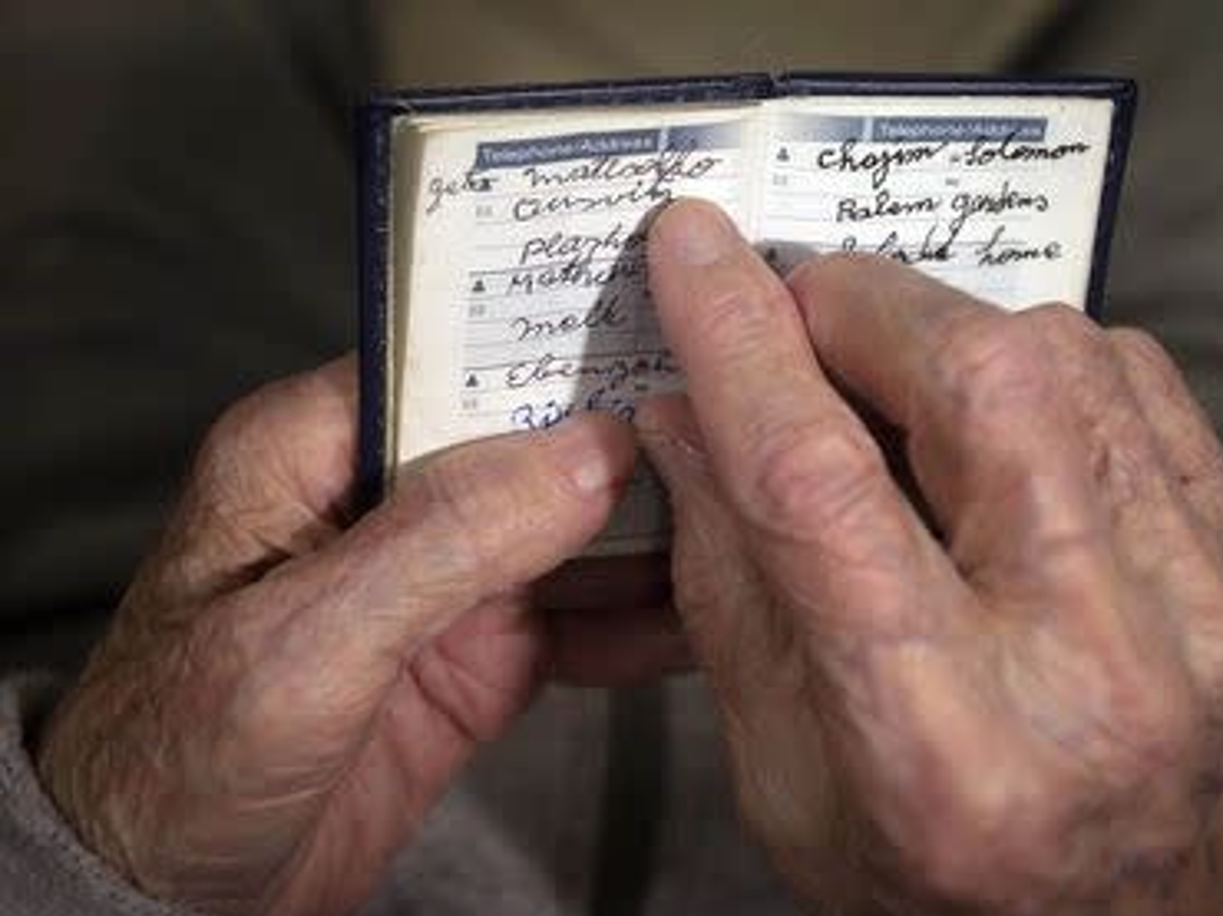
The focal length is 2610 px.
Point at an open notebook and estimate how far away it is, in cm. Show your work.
Pixel: (758, 150)
Edges: (368, 295), (1128, 130)
Span in the image = sqrt((1128 - 368)**2 + (295 - 130)**2) = 778 px
Actual span ~ 13.3 cm
Distance from the camera = focal length * actual span / span in the image = 2610 * 13.3 / 778 = 44.6 cm
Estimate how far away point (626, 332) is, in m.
0.457
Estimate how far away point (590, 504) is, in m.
0.454
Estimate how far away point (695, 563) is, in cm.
45.8
